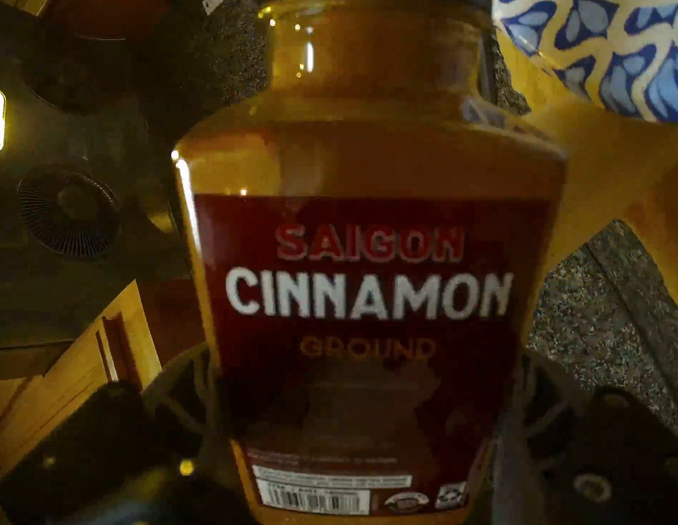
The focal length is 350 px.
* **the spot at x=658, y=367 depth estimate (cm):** 37
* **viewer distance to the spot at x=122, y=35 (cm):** 91
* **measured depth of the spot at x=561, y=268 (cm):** 44
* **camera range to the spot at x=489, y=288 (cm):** 7
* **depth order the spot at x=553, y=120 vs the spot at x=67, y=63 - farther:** spot at x=67, y=63
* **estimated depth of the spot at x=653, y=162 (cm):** 13
